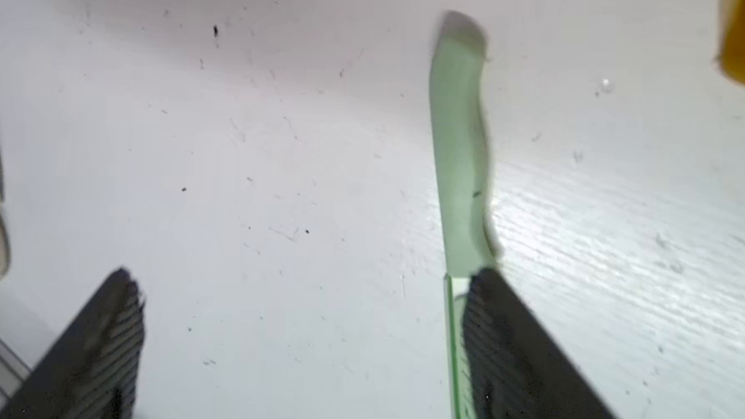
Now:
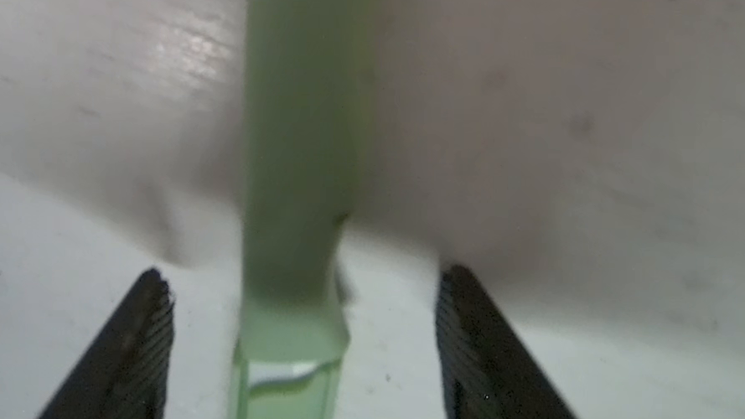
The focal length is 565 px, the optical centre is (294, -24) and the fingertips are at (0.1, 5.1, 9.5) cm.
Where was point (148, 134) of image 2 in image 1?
[403, 164]
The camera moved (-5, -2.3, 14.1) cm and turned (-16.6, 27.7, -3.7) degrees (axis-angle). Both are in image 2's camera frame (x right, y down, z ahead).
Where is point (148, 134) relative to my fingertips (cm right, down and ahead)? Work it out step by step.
In image 1: (403, 164)
Lens distortion: small, but non-square pixels can throw off triangulation
Depth ~ 9.3 cm
Right of the camera ~ -2.4 cm
Down from the camera ~ 2.4 cm
From the fingertips = (right, down, depth) - fingertips = (-2.4, 2.4, 9.3) - (0.1, 5.1, 9.5) = (-2.5, -2.7, -0.2) cm
Between the fingers? no
